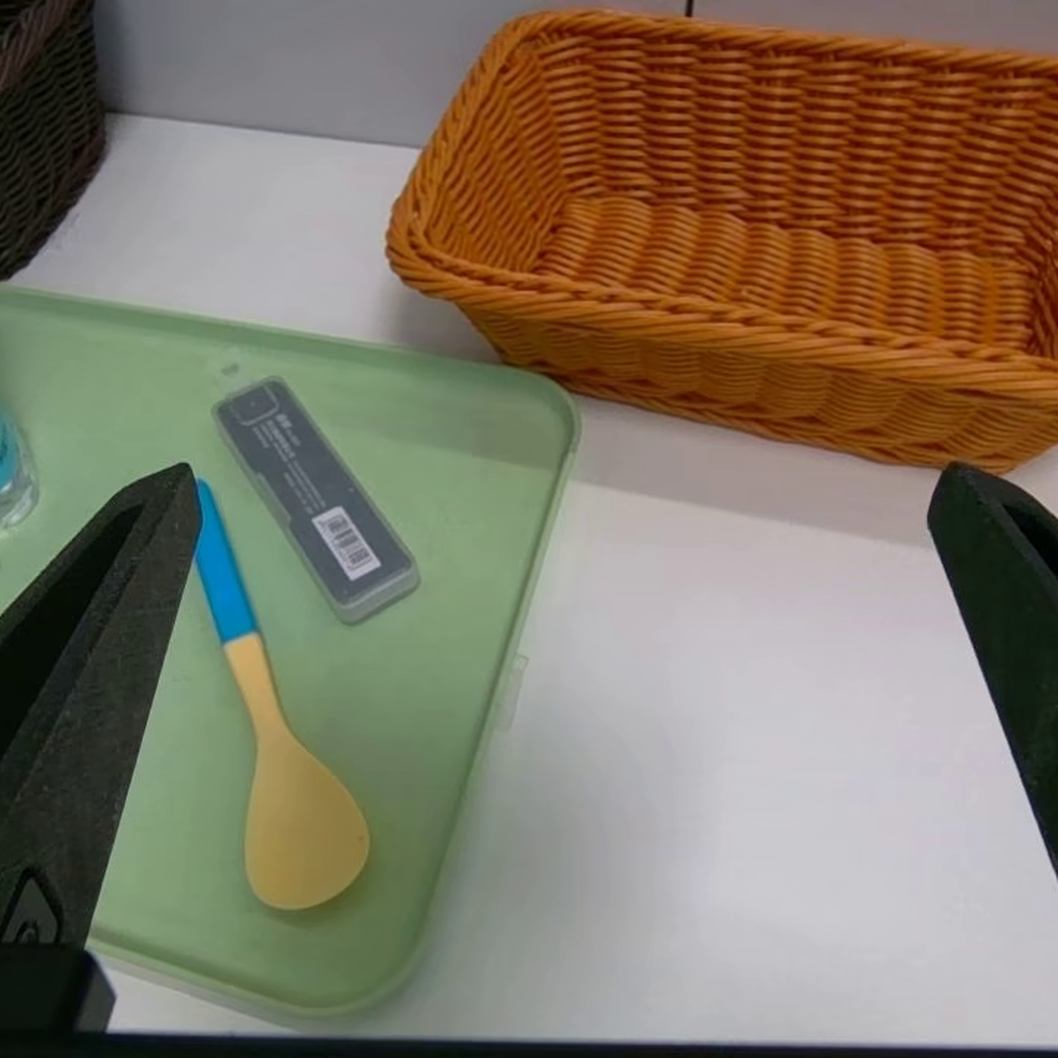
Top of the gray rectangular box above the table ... 18 mm
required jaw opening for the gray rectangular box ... 35 mm
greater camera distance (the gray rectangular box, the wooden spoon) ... The gray rectangular box
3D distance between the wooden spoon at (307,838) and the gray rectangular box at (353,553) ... 107 mm
